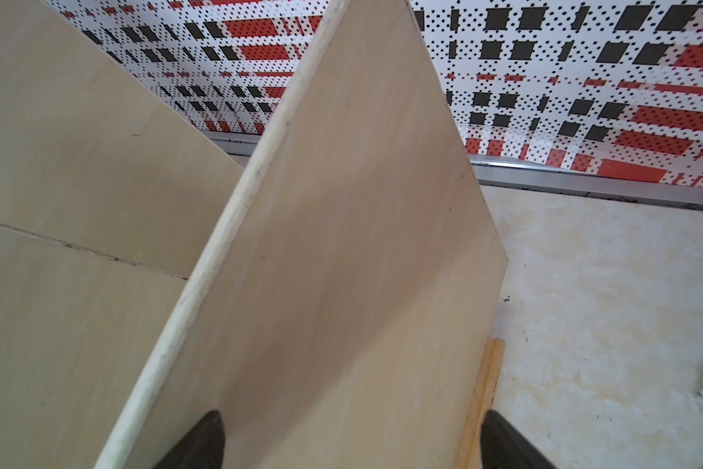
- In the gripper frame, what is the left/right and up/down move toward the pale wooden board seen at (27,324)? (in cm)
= 21.3 left; 4.6 down
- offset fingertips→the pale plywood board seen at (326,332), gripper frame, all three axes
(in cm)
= 0.9 left; 0.1 up; 4.2 forward
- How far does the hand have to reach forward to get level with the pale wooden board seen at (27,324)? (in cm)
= 10.3
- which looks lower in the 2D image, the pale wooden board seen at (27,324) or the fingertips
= the fingertips
